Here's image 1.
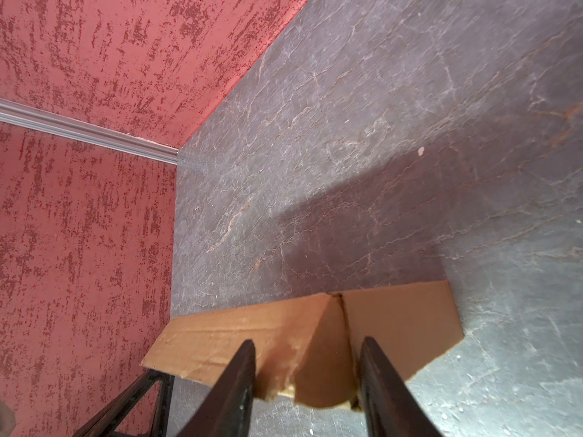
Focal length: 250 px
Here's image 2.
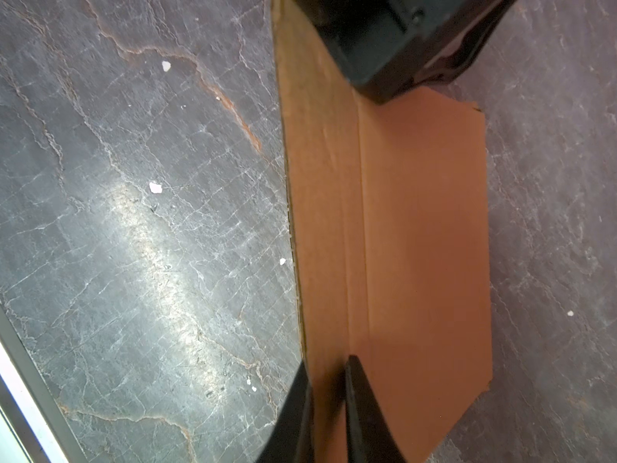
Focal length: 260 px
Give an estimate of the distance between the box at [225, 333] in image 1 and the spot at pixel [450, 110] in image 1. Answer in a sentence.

In the real scene, the box at [225, 333] in image 1 and the spot at pixel [450, 110] in image 1 are separated by 23.5 cm, point to point.

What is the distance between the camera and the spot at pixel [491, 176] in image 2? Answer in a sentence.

The spot at pixel [491, 176] in image 2 has a depth from the camera of 23.0 cm.

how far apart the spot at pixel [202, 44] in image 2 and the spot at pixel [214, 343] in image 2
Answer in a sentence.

The distance from the spot at pixel [202, 44] in image 2 to the spot at pixel [214, 343] in image 2 is 20.5 cm.

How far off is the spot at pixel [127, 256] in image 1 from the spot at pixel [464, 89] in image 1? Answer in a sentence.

The spot at pixel [127, 256] in image 1 lies at a distance from the spot at pixel [464, 89] in image 1 of about 77.2 cm.

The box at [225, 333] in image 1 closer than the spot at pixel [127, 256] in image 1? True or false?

True.

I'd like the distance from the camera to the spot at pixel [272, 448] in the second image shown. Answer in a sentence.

The spot at pixel [272, 448] in the second image shown lies at roughly 6.1 cm from the camera.

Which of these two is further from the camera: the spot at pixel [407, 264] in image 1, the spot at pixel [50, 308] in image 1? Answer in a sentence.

Between the spot at pixel [407, 264] in image 1 and the spot at pixel [50, 308] in image 1, the greater distance from the camera belongs to the spot at pixel [50, 308] in image 1.

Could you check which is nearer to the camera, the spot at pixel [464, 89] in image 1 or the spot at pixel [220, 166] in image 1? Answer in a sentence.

Between the spot at pixel [464, 89] in image 1 and the spot at pixel [220, 166] in image 1, the one more in the foreground is the spot at pixel [464, 89] in image 1.

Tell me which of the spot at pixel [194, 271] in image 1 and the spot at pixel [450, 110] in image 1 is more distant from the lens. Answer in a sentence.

Between the spot at pixel [194, 271] in image 1 and the spot at pixel [450, 110] in image 1, the more distant from the lens is the spot at pixel [194, 271] in image 1.

